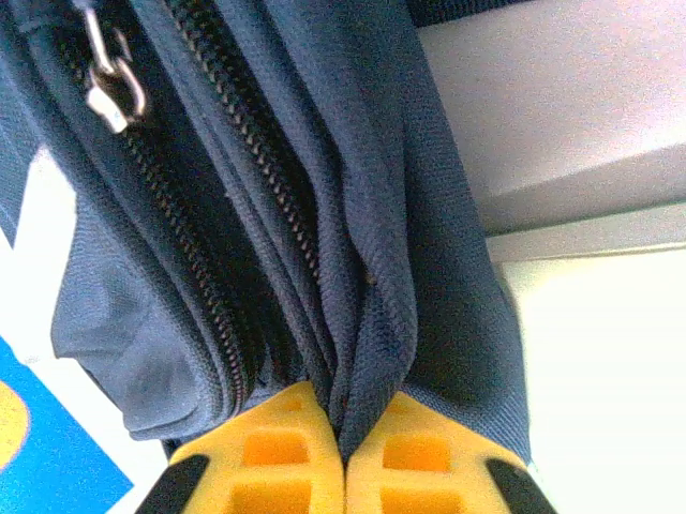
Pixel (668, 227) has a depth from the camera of 3 inches.
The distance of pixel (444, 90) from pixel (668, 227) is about 2 inches.
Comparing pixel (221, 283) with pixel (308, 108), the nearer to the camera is pixel (308, 108).
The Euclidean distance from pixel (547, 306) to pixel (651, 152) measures 2 inches.
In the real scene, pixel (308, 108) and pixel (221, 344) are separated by 2 inches, point to point.
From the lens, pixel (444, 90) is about 4 inches away.
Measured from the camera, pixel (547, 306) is 4 inches away.
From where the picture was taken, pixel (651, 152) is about 3 inches away.
